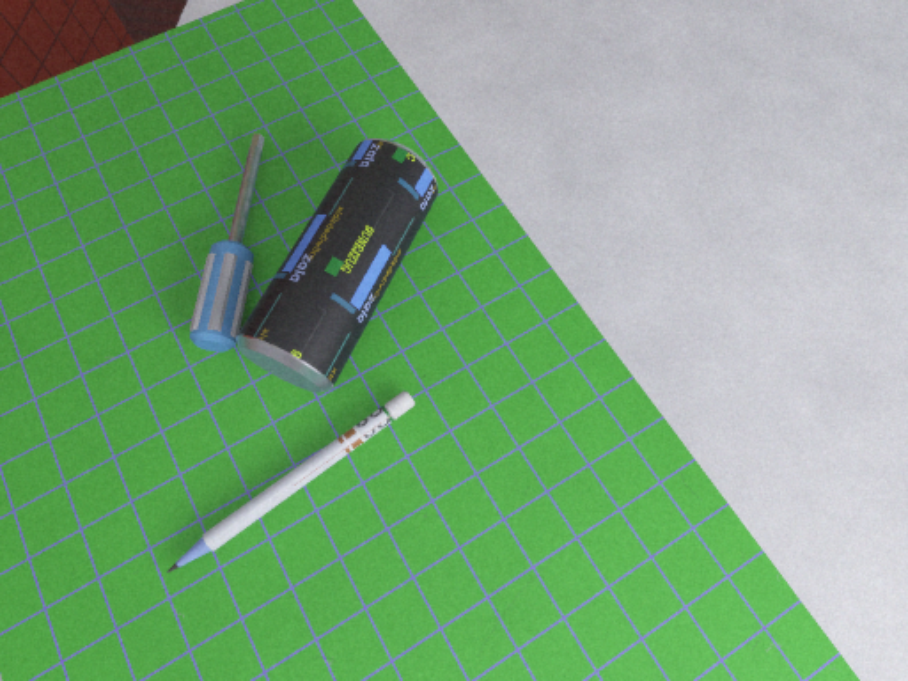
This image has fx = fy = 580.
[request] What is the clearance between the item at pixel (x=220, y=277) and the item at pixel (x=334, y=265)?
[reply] 1.1 cm
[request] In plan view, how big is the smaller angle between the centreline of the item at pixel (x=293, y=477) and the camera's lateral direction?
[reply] 37°
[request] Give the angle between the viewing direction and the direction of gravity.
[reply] 21°
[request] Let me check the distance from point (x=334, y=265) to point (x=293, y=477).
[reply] 10.7 cm
